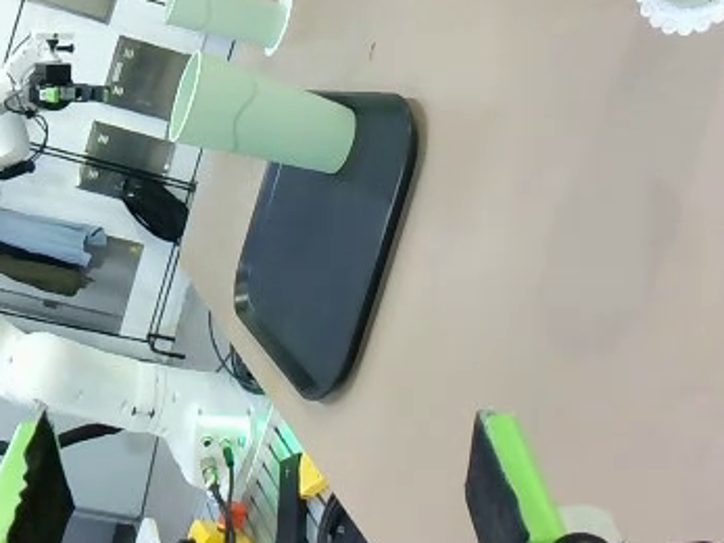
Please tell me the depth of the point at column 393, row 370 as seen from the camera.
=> 539 mm
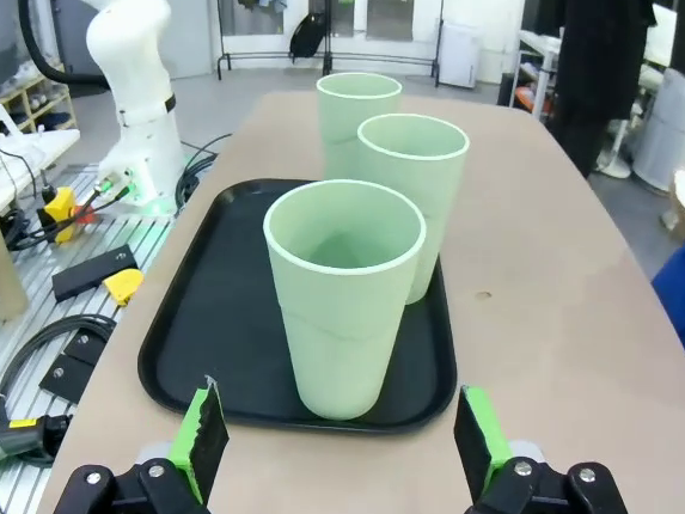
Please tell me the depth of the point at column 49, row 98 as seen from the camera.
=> 2627 mm
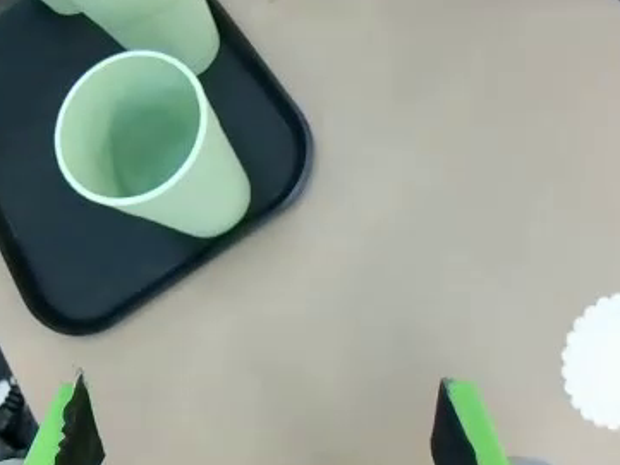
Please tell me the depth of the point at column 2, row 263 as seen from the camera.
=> 475 mm
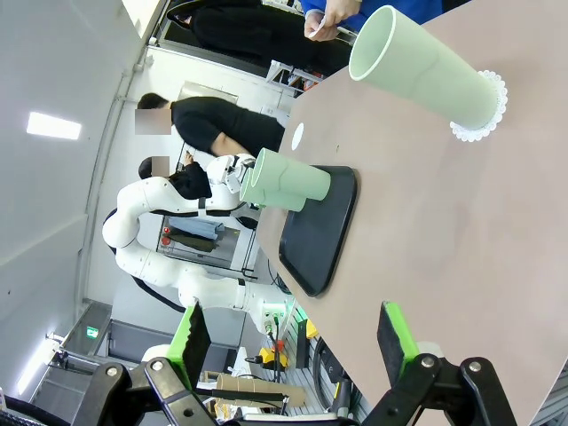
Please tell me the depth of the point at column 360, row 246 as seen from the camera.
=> 515 mm
